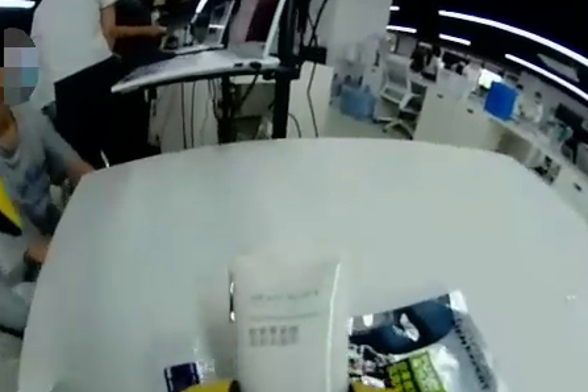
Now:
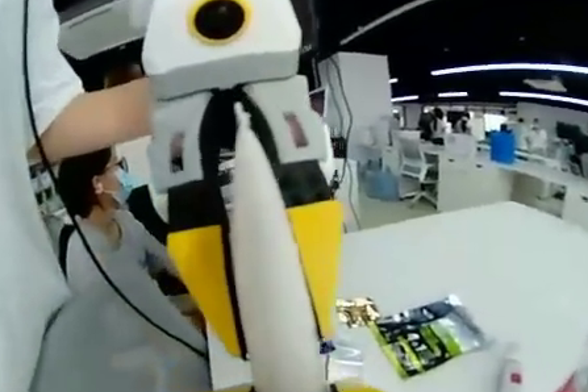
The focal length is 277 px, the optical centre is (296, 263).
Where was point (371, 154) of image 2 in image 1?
[352, 70]
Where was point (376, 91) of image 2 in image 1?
[373, 12]
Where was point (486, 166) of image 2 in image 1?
[477, 113]
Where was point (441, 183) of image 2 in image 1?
[423, 116]
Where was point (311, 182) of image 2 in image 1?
moved
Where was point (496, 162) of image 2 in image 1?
[489, 113]
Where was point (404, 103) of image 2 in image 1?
[399, 33]
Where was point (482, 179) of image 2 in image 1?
[469, 125]
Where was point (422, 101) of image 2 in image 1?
[420, 37]
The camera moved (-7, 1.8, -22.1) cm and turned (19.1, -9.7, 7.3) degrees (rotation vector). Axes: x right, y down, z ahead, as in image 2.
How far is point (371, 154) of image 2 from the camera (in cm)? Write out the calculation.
In image 1: (352, 70)
Lens distortion: too large to triangulate
Depth by eye ≈ 409.4 cm
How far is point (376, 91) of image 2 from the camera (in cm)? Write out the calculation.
In image 1: (373, 12)
Lens distortion: too large to triangulate
Depth by eye ≈ 396.6 cm
